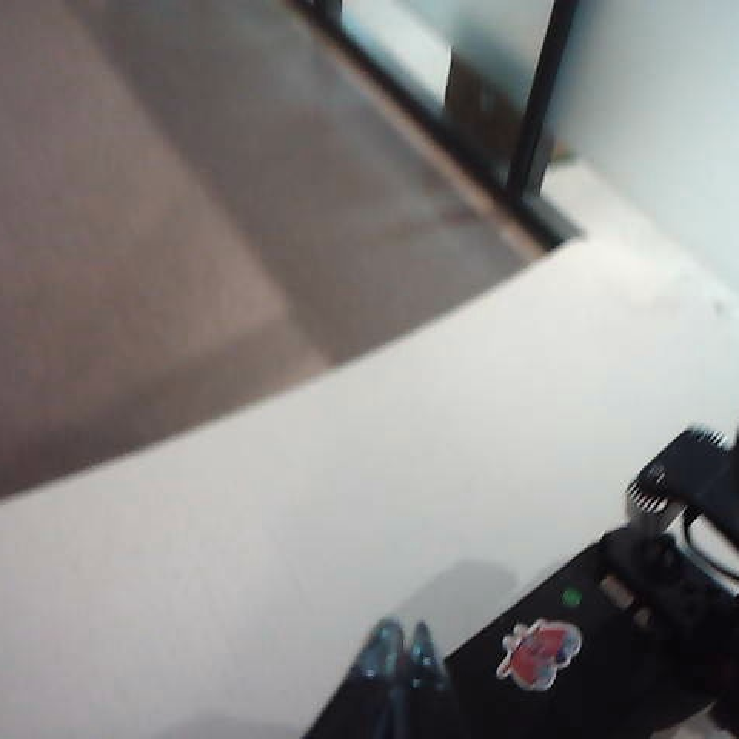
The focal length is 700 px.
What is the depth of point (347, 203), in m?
1.835
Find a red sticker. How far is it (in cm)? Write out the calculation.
Pixel: (539, 650)
Opposite edges: (531, 691), (546, 623)
Apparent span = sqrt((546 - 531)^2 + (691 - 623)^2) = 70 px
True span: about 3.7 cm
Depth = focal length * true span / apparent span = 700 * 3.7 / 70 = 37.0 cm
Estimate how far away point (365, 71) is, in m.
2.272
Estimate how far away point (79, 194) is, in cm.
165.3
